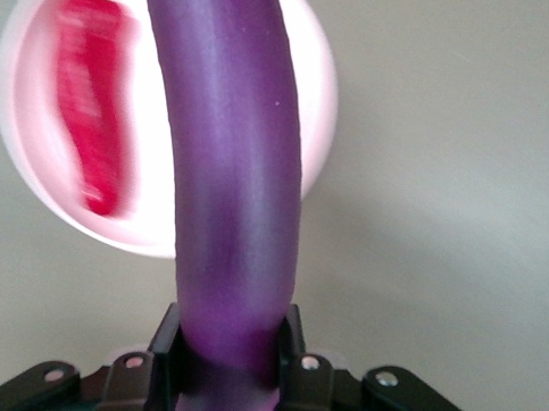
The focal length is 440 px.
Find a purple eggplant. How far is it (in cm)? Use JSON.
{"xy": [223, 44], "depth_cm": 10.3}
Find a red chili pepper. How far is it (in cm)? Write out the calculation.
Position in the image: (93, 24)
Endpoints: (58, 102), (122, 104)
Span in pixels = √((122 − 58)² + (104 − 102)²) = 64 px
Actual span ≈ 3.6 cm
Distance = focal length × actual span ÷ span in pixels = 440 × 3.6 ÷ 64 = 24.8 cm
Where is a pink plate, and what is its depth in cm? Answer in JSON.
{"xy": [33, 129], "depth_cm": 27.3}
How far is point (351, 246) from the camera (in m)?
0.304
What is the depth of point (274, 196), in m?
0.114
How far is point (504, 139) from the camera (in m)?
0.306
